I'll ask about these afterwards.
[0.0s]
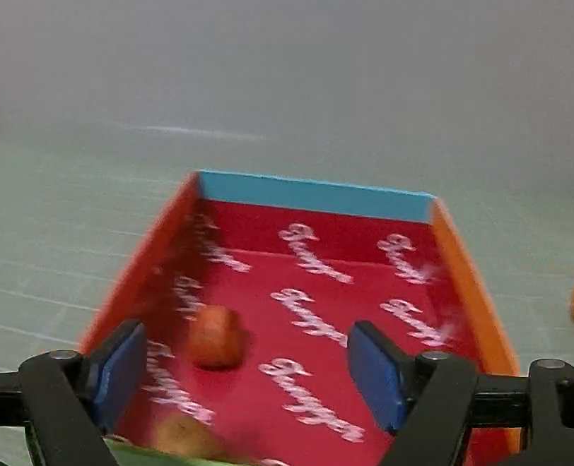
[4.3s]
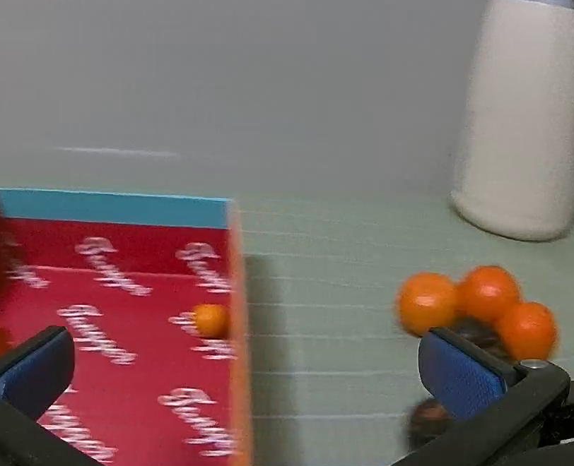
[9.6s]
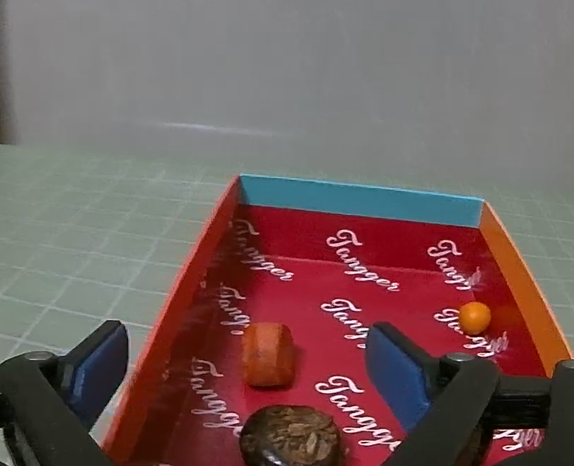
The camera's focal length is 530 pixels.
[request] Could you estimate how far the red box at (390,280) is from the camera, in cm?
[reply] 33.7 centimeters
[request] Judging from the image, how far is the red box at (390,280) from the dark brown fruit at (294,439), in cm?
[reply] 17.0 centimeters
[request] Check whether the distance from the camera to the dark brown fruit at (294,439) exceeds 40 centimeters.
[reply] no
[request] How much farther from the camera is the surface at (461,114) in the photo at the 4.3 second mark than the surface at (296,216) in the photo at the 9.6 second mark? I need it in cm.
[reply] 19.2 centimeters
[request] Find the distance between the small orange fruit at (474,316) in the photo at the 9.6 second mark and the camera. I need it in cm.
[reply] 28.3 centimeters
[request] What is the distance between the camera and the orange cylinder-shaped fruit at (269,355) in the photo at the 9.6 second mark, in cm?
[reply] 23.0 centimeters
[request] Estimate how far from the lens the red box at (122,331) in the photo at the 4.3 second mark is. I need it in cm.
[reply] 28.4 centimeters
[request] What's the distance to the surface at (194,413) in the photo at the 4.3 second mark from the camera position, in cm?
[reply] 23.6 centimeters
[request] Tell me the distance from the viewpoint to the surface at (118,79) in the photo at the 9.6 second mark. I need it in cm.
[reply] 54.6 centimeters
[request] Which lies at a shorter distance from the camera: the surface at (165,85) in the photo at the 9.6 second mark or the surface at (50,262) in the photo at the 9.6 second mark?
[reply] the surface at (50,262) in the photo at the 9.6 second mark
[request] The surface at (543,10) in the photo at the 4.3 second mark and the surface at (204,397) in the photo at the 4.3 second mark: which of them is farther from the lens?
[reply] the surface at (543,10) in the photo at the 4.3 second mark
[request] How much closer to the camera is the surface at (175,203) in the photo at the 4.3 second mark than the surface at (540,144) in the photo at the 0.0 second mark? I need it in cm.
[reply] 20.3 centimeters
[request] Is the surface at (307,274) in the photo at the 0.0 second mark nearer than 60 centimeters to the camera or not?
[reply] yes
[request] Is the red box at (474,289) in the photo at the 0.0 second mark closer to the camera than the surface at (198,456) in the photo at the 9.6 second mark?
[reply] no
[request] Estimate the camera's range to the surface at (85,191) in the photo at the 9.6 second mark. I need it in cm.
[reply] 43.3 centimeters
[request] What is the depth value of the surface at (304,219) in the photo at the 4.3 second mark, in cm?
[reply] 45.5 centimeters
